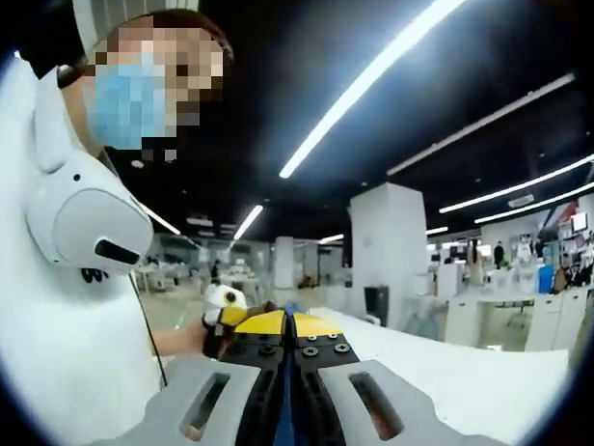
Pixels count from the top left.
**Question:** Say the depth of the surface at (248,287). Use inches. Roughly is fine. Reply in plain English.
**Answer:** The surface at (248,287) appears at a camera distance of 231 inches.

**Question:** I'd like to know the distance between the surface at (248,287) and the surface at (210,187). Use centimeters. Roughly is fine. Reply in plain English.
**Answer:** The surface at (248,287) and the surface at (210,187) sit about 329 centimeters from each other.

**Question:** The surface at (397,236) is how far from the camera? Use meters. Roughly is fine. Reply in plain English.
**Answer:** In camera coordinates, the surface at (397,236) has a depth of 3.00 meters.

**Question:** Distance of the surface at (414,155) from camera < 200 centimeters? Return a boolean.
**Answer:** false

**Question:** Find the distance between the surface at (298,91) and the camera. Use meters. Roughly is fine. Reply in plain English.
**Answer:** The surface at (298,91) is at a depth of 1.77 meters.

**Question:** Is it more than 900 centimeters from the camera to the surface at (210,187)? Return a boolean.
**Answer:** false

